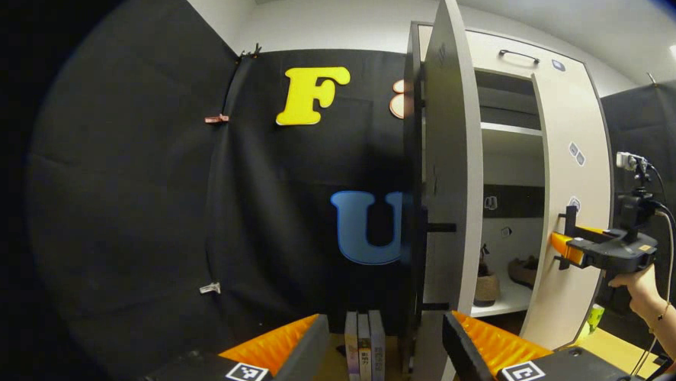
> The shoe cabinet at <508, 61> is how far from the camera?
0.409 m
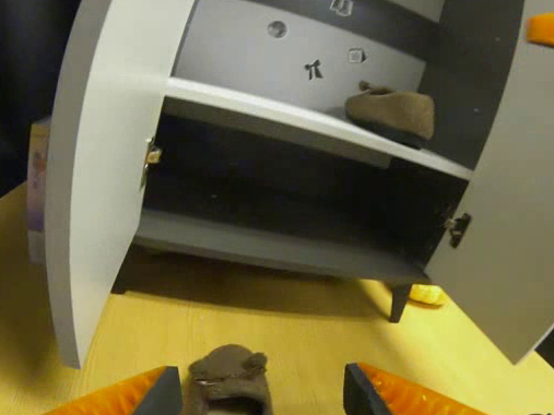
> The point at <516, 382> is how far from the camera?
0.458 m
